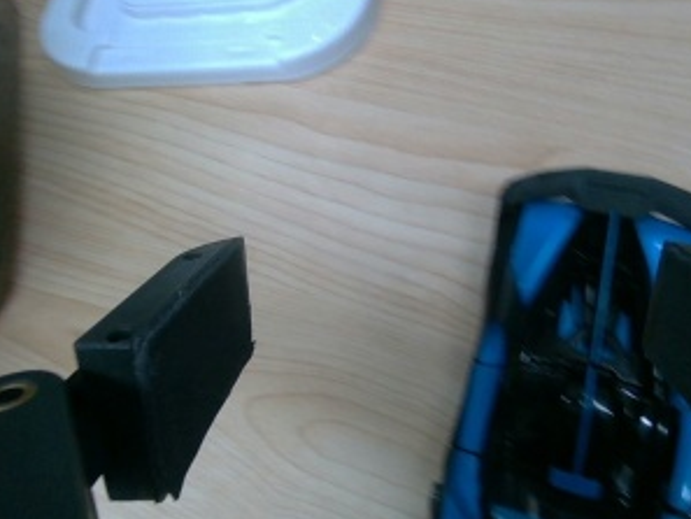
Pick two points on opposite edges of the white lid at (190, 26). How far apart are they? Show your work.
True size ≈ 16.5 cm
Opposite edges: (43, 26), (371, 26)
Apparent size = 371 - 43 = 328 px
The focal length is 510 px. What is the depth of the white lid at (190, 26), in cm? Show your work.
Distance = focal length × true size / apparent size = 510 × 16.5 / 328 = 25.7 cm
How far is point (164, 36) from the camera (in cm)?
24.0
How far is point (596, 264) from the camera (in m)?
0.15
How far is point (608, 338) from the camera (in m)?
0.14
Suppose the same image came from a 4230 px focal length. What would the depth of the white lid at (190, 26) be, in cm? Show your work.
Distance = focal length × true size / apparent size = 4230 × 16.5 / 328 = 212.8 cm
